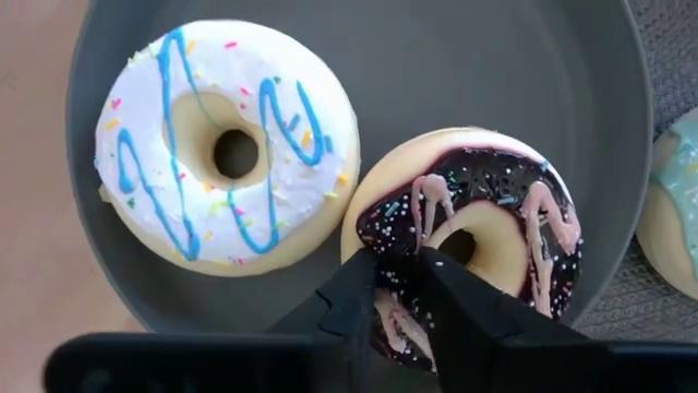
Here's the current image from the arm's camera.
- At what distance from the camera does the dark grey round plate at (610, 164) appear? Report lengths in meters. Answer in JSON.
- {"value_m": 0.139}
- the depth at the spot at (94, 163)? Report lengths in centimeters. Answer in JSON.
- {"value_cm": 11.9}
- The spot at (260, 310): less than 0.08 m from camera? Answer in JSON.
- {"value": false}
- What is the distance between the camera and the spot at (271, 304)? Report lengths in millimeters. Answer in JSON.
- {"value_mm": 144}
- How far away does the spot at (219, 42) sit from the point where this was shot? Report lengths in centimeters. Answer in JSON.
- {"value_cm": 10.4}
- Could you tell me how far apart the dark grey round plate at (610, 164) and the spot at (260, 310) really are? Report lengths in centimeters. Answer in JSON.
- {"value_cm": 15.2}
